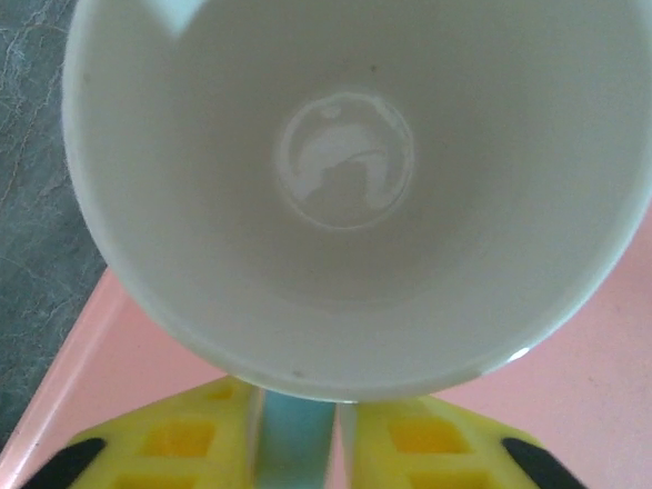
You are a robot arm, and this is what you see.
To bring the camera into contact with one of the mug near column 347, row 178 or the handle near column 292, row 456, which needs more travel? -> The mug
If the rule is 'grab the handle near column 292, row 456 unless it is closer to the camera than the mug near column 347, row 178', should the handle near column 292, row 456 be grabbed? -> No
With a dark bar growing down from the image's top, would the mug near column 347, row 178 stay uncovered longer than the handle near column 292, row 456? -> No
